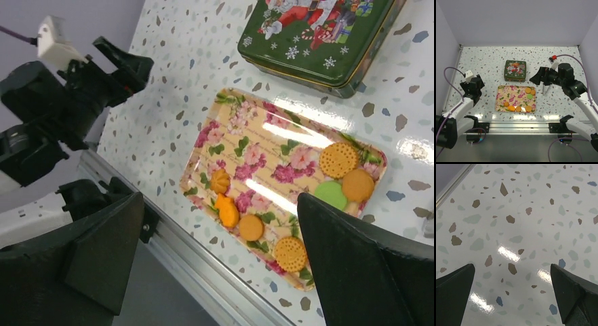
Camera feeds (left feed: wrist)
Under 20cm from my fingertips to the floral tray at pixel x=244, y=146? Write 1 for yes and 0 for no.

0

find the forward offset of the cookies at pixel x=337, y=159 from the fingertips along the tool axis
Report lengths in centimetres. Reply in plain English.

Ignoring sideways offset, the cookies at pixel x=337, y=159 is ahead of the fingertips along the approach axis by 14.6cm.

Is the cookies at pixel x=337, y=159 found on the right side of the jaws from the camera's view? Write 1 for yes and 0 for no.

1

